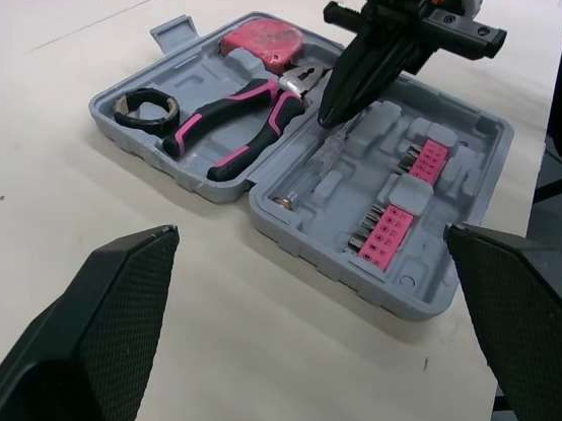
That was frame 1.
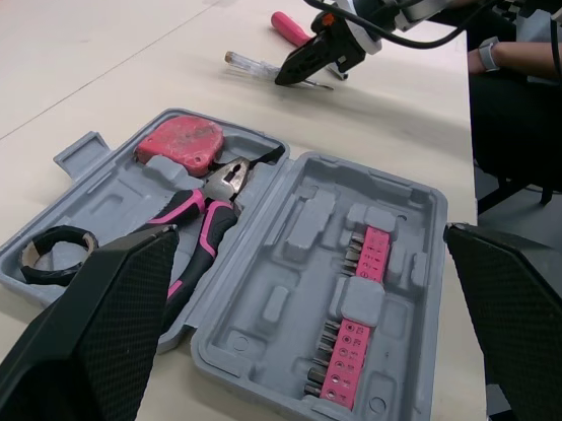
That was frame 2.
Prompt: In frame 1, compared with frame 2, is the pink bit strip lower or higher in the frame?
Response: Higher

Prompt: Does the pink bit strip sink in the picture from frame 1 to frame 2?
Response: Yes

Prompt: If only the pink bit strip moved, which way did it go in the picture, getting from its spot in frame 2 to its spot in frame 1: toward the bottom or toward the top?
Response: Toward the top

